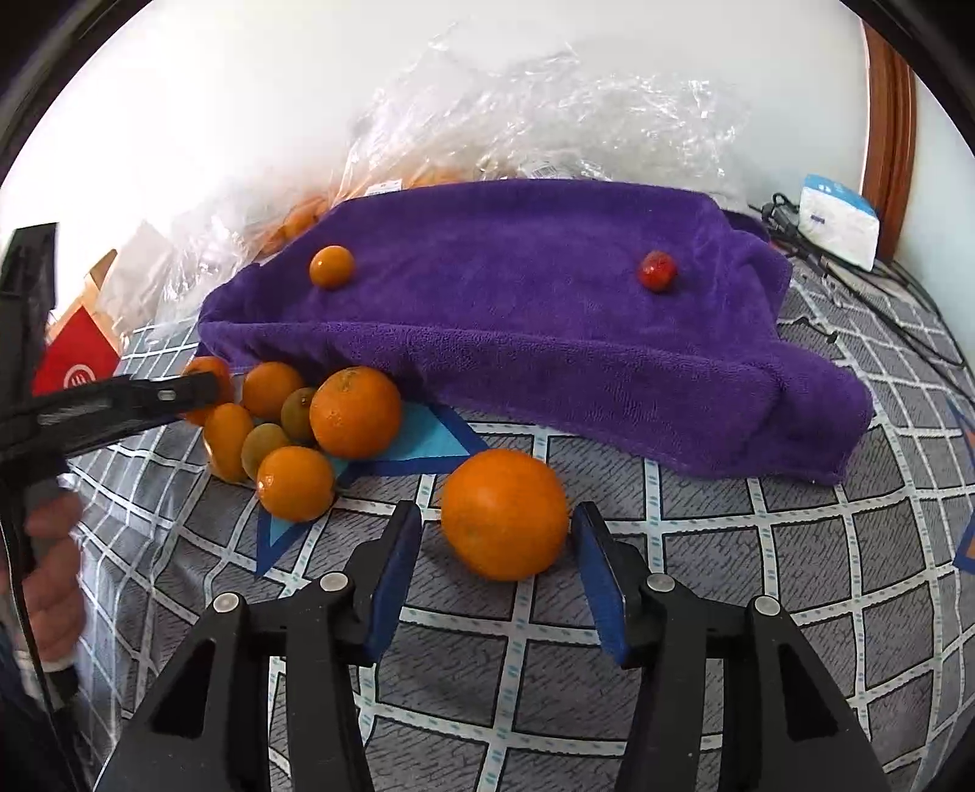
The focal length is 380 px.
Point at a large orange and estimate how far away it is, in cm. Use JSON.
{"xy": [504, 513], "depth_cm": 9.6}
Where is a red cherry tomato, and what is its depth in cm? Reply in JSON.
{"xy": [656, 270], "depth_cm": 18.0}
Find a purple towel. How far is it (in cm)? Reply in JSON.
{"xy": [548, 315], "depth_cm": 18.7}
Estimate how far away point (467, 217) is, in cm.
28.3
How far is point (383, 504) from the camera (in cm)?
14.0
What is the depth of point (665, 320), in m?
0.173
